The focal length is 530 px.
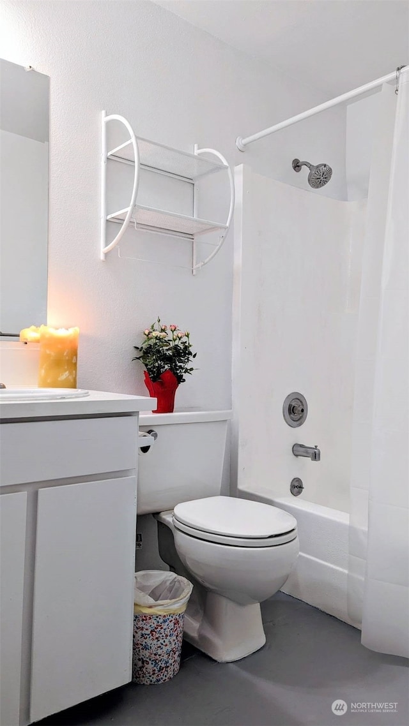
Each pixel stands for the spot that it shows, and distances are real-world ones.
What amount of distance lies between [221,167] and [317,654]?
69.4 inches

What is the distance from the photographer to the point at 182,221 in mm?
2031

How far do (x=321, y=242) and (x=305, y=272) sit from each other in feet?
0.64

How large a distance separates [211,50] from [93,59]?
62 cm

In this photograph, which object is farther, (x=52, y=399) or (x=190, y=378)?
(x=190, y=378)

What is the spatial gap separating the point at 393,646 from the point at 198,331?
1.33m

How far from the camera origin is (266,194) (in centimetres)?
233

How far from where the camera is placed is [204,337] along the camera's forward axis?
7.45 feet

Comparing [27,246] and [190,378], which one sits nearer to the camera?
[27,246]

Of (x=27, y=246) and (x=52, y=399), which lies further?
(x=27, y=246)

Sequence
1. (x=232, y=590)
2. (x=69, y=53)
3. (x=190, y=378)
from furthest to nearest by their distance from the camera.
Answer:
(x=190, y=378) > (x=69, y=53) > (x=232, y=590)

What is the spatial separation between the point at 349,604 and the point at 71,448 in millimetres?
1171

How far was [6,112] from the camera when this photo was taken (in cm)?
169

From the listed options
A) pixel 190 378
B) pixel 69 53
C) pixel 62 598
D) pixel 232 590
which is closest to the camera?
pixel 62 598

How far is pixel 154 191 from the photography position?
6.90 ft

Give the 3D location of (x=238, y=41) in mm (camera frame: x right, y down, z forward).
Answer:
(146, -1402, 2311)

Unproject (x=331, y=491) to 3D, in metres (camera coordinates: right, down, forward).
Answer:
(0.61, 0.61, 2.54)

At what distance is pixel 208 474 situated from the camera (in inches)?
76.3

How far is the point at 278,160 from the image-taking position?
8.41 ft

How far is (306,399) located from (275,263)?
2.11 ft

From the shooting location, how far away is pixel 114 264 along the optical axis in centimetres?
197

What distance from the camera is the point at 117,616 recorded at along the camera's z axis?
1358mm

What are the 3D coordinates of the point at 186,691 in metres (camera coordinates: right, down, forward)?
(-0.05, 0.92, 1.49)
